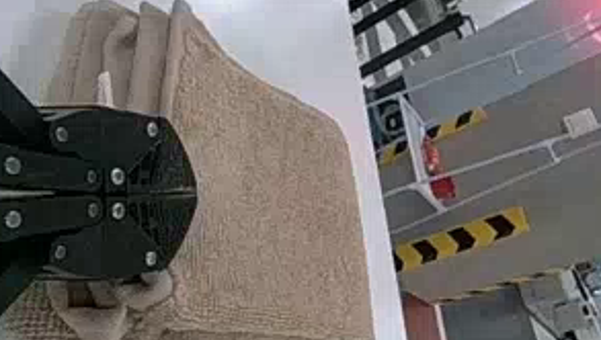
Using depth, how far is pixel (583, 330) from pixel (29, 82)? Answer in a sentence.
Pixel (29, 82) lies at a distance from pixel (583, 330) of about 932.8cm.
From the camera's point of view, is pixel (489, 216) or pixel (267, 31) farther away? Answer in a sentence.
Of the pair pixel (267, 31) and pixel (489, 216), the one farther out is pixel (489, 216).
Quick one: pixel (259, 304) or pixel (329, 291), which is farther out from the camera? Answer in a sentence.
Of the pair pixel (329, 291) and pixel (259, 304), the one farther out is pixel (329, 291).
